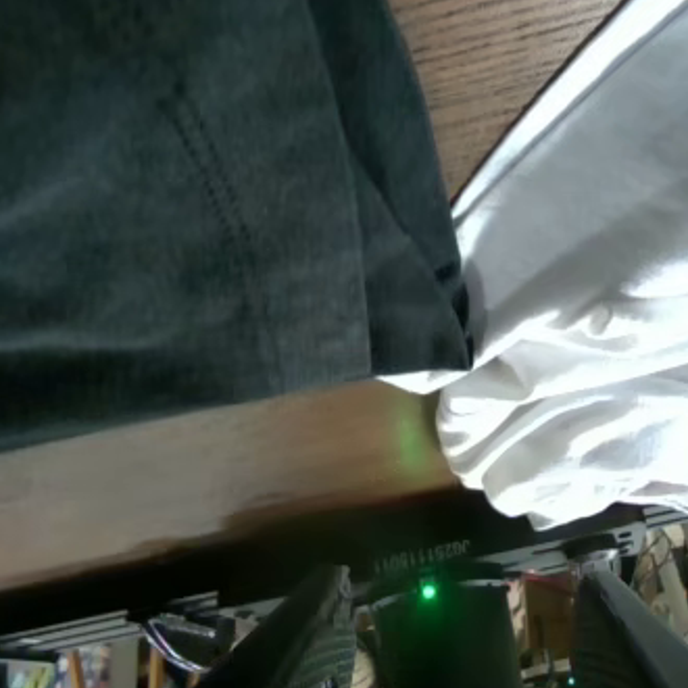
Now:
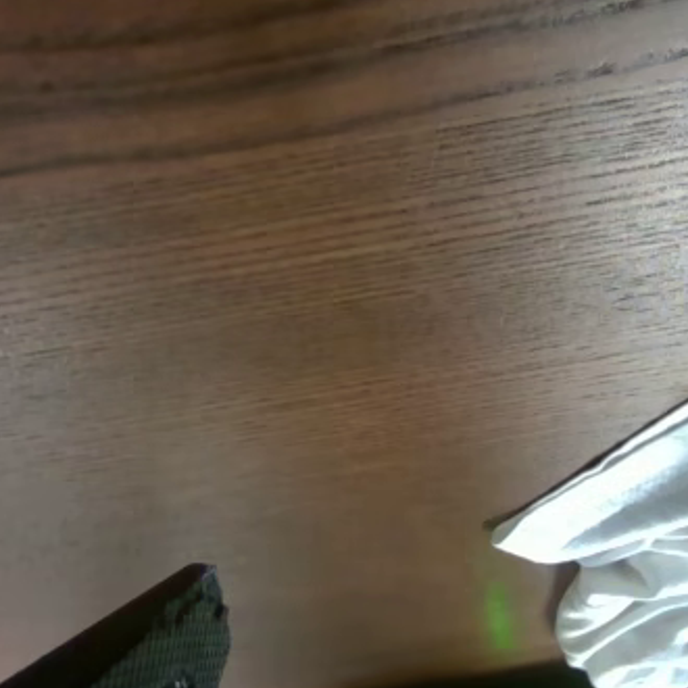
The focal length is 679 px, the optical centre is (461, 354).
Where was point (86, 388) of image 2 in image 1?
out of view
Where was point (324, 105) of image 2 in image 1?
out of view
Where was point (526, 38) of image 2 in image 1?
out of view
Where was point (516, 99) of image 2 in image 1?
out of view
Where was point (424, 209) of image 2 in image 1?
out of view
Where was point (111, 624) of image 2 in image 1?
on the gripper
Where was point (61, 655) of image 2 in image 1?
on the gripper
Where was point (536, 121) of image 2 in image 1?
out of view
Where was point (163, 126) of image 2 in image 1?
out of view
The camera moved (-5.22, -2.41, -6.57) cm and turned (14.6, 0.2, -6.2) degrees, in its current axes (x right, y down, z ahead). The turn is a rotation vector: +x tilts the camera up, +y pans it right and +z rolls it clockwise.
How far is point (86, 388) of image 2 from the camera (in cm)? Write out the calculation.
Same point in image 1: out of view, so can't triangulate
Depth by eye ≈ 16.0 cm
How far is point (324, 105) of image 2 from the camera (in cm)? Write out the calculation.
Same point in image 1: out of view, so can't triangulate
Depth by eye ≈ 11.6 cm
